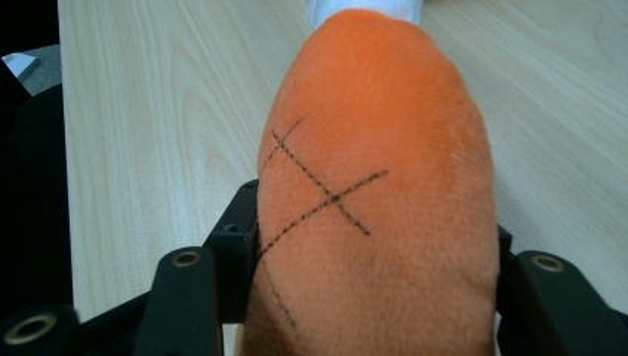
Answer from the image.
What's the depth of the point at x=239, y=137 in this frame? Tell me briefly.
It's roughly 14.6 cm from the lens.
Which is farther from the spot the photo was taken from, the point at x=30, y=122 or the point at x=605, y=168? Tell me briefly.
Farther: the point at x=30, y=122
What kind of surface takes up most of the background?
A light wood-grain tabletop
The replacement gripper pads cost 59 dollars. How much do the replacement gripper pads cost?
The replacement gripper pads cost 59 dollars.
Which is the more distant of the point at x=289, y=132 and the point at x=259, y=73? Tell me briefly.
The farther one is the point at x=259, y=73.
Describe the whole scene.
A black gripper holds a fuzzy orange plush item with dark crossed stitching and a white part at its far end. Below it is a light wood-grain table, with a dark area beyond the table's left edge.
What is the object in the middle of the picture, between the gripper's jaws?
An orange plush toy with dark stitching
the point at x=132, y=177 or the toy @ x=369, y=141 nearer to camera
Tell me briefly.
The toy @ x=369, y=141.
